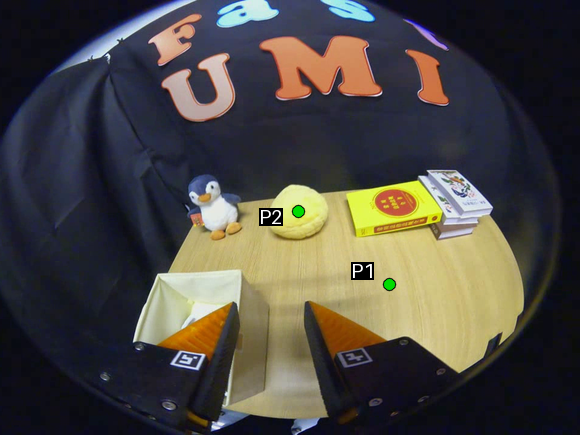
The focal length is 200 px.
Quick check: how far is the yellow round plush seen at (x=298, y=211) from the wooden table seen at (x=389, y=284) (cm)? That's roughly 30.4 centimetres.
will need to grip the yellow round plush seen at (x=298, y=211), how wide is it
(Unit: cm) My estimate is 15.5 centimetres.
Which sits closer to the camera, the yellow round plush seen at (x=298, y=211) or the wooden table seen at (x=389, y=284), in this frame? The wooden table is nearer.
